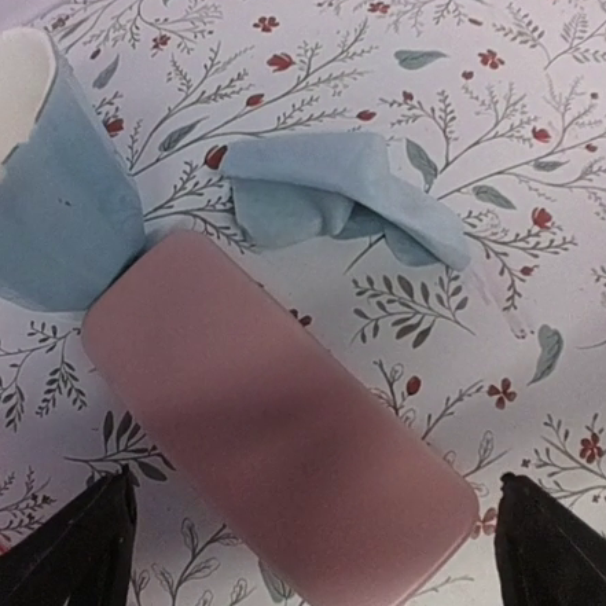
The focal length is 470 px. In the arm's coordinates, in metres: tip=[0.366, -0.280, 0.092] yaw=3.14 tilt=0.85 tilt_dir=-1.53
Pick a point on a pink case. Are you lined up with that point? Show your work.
Pink case: pixel (308, 467)
Where the gripper would land if lowered vertically: (321, 490)
Error right in the picture ≈ -0.004 m
Error up in the picture ≈ 0.007 m
Picture right, in the arm's axes = (cos(yaw), sin(yaw)) = (cos(3.14), sin(3.14)) = (-1.000, 0.002)
Picture up, in the arm's axes = (-sin(yaw), cos(yaw)) = (-0.002, -1.000)
Move = error right * picture right + error up * picture up = -0.004 * (-1.000, 0.002) + 0.007 * (-0.002, -1.000) = (0.004, -0.007) m
Goal = tip + move = (0.366, -0.280) + (0.004, -0.007) = (0.370, -0.287) m
Length of the move = sqrt(0.004^2 + (-0.007)^2) = 0.008 m
Lined up (within 0.02 m)? 0.008 < 0.02, so yes
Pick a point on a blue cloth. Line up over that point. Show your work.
Blue cloth: pixel (303, 187)
Where the gripper would land if lowered vertically: (321, 490)
Error right in the picture ≈ -0.007 m
Error up in the picture ≈ 0.121 m
Picture right, in the arm's axes = (cos(yaw), sin(yaw)) = (cos(3.14), sin(3.14)) = (-1.000, 0.002)
Picture up, in the arm's axes = (-sin(yaw), cos(yaw)) = (-0.002, -1.000)
Move = error right * picture right + error up * picture up = -0.007 * (-1.000, 0.002) + 0.121 * (-0.002, -1.000) = (0.007, -0.121) m
Goal = tip + move = (0.366, -0.280) + (0.007, -0.121) = (0.373, -0.401) m
Length of the move = sqrt(0.007^2 + (-0.121)^2) = 0.121 m
Lined up before the move (within 0.02 m)? 0.121 >= 0.02, so no
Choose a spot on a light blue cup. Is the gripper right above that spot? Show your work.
Light blue cup: pixel (3, 183)
Where the gripper would land if lowered vertically: (321, 490)
Error right in the picture ≈ -0.081 m
Error up in the picture ≈ 0.073 m
Picture right, in the arm's axes = (cos(yaw), sin(yaw)) = (cos(3.14), sin(3.14)) = (-1.000, 0.002)
Picture up, in the arm's axes = (-sin(yaw), cos(yaw)) = (-0.002, -1.000)
Move = error right * picture right + error up * picture up = -0.081 * (-1.000, 0.002) + 0.073 * (-0.002, -1.000) = (0.081, -0.073) m
Goal = tip + move = (0.366, -0.280) + (0.081, -0.073) = (0.447, -0.353) m
Length of the move = sqrt(0.081^2 + (-0.073)^2) = 0.109 m
Lined up (within 0.02 m)? 0.109 >= 0.02, so no
